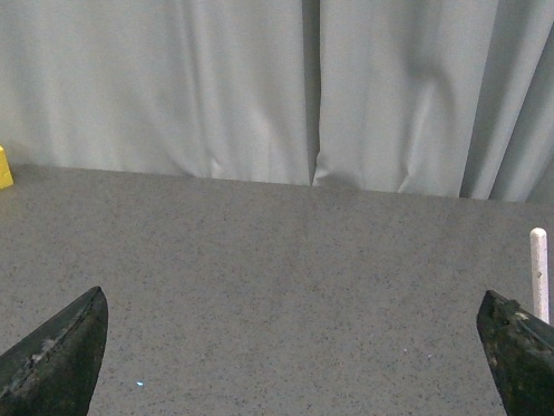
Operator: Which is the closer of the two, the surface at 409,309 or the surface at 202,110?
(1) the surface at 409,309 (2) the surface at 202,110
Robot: 1
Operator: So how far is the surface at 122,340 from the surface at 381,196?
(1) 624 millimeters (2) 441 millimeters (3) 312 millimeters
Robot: 2
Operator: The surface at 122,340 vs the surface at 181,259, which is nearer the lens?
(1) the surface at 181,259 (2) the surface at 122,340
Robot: 2
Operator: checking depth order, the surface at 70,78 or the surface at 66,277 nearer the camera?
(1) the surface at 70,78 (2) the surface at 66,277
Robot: 2
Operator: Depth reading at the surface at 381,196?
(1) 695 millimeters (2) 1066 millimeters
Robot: 1
